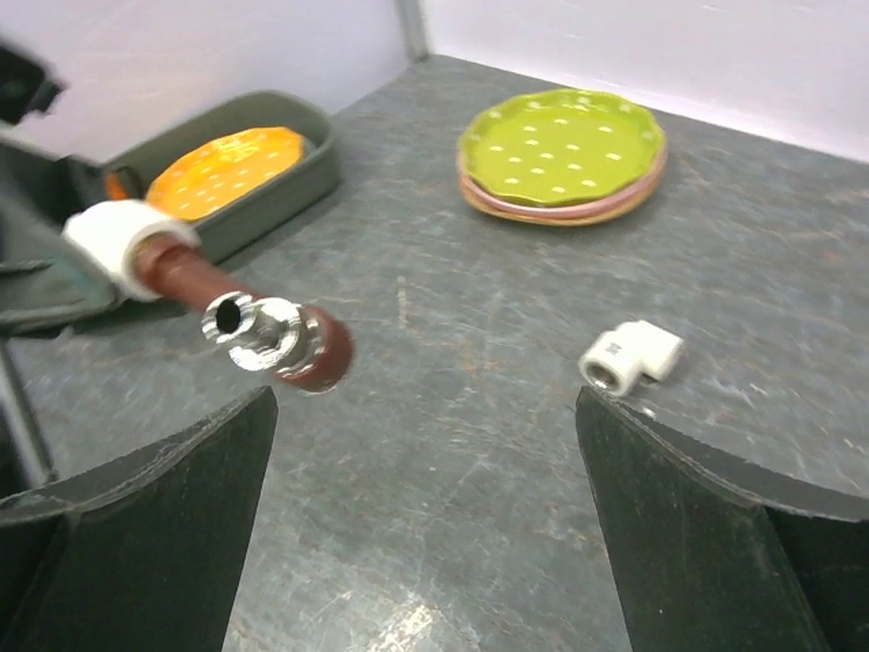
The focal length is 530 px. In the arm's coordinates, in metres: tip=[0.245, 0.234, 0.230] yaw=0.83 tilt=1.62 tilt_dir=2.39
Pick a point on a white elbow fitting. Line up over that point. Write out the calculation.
White elbow fitting: pixel (634, 349)
Where the gripper would land: (501, 615)
Offset right in the image ≈ 0.110 m
Offset up in the image ≈ 0.148 m
Image right, in the arm's axes = (cos(yaw), sin(yaw)) = (cos(0.83), sin(0.83)) = (0.675, 0.738)
Image up, in the arm's axes = (-sin(yaw), cos(yaw)) = (-0.738, 0.675)
Move = offset right × image right + offset up × image up = 0.110 × (0.675, 0.738) + 0.148 × (-0.738, 0.675) = (-0.035, 0.181) m
Target = tip + move = (0.245, 0.234) + (-0.035, 0.181) = (0.210, 0.415) m
Distance to move = √((-0.035)² + 0.181²) = 0.184 m
Lined up to begin with (within 0.02 m)? 0.184 ≥ 0.02, so no
